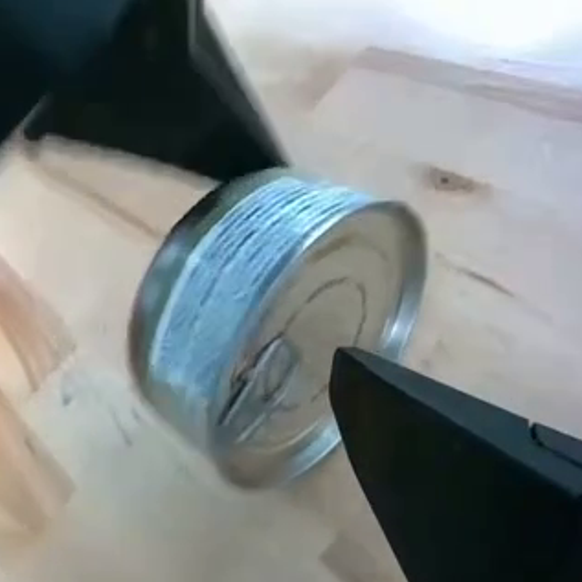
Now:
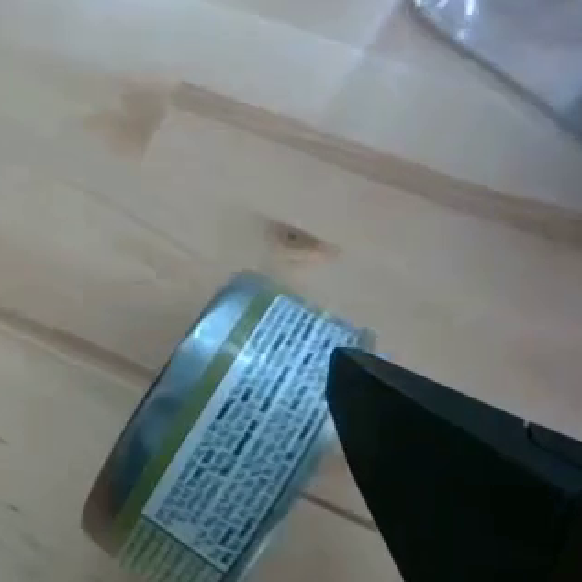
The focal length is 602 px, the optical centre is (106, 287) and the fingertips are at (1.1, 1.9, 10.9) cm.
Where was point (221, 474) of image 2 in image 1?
[193, 322]
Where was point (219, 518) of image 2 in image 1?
[194, 361]
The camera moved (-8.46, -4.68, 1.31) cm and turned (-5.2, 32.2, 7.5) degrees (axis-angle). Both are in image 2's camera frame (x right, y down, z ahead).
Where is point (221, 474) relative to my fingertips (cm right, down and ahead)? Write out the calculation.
Match in image 1: (193, 322)
Lens distortion: small
Without the rotation = (193, 322) rotated by (5.2, -32.2, -7.5) degrees = (-160, 278)
Disparity in x = -160 - 221 = -381 px
Pixels from centre = -160 - 106 = -266 px
Depth = (focal length * move right - pixels from centre * move ahead) / disparity = (602 * (-8.46) - (-266) * 1.31) / (-381) = (-5092.92 - (-348.46)) / (-381) = -4744.46 / (-381) = 12.5 cm
Right of the camera = (x - centre x) * depth / focal length = (221 - 106) * 12.5 / 602 = 2.4 cm
Down from the camera = (y - centre y) * depth / focal length = (474 - 287) * 12.5 / 602 = 3.9 cm
From the fingertips = (right, down, depth) - fingertips = (2.4, 3.9, 12.5) - (1.1, 1.9, 10.9) = (1.3, 2.0, 1.6) cm
Would the fingertips close on that exact spot? no
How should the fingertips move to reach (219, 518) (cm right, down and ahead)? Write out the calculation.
Match in image 1: (194, 361)
Lens distortion: small
Without the rotation = (194, 361) rotated by (5.2, -32.2, -7.5) degrees = (-153, 319)
Disparity in x = -153 - 219 = -372 px
Pixels from centre = -153 - 106 = -259 px
Depth = (focal length * move right - pixels from centre * move ahead) / disparity = (602 * (-8.46) - (-259) * 1.31) / (-372) = (-5092.92 - (-339.29)) / (-372) = -4753.63 / (-372) = 12.8 cm
Right of the camera = (x - centre x) * depth / focal length = (219 - 106) * 12.8 / 602 = 2.4 cm
Down from the camera = (y - centre y) * depth / focal length = (518 - 287) * 12.8 / 602 = 4.9 cm
From the fingertips = (right, down, depth) - fingertips = (2.4, 4.9, 12.8) - (1.1, 1.9, 10.9) = (1.3, 3.0, 1.9) cm
Would the fingertips close on that exact spot? no
